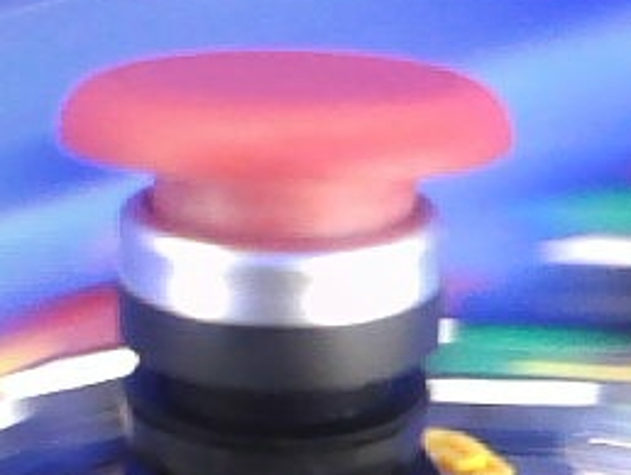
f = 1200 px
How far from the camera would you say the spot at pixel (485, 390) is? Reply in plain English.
I'd estimate 11.1 inches.
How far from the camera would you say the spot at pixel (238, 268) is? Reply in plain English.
I'd estimate 3.8 inches.
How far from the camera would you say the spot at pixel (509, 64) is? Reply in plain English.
I'd estimate 12.0 inches.
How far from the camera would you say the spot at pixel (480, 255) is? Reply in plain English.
I'd estimate 11.3 inches.
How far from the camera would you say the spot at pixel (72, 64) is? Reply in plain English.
I'd estimate 10.7 inches.
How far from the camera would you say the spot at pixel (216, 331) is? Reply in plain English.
I'd estimate 3.9 inches.
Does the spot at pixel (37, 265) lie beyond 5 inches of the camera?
yes
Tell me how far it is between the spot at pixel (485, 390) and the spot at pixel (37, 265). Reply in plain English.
roughly 4.2 inches
